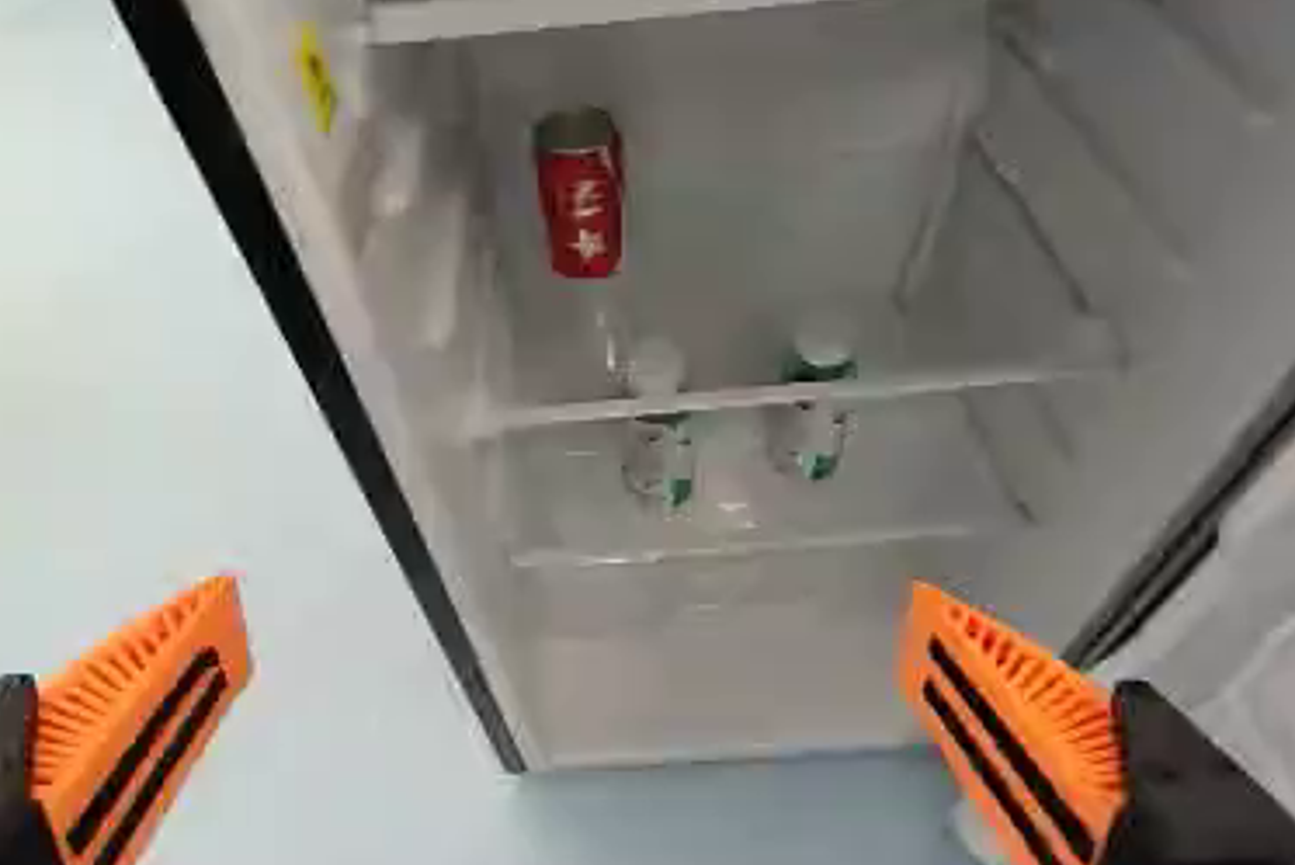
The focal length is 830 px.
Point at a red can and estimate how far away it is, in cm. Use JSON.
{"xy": [585, 196], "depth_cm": 53.0}
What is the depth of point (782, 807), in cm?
71.1
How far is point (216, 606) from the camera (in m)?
0.164
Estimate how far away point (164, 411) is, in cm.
106.5
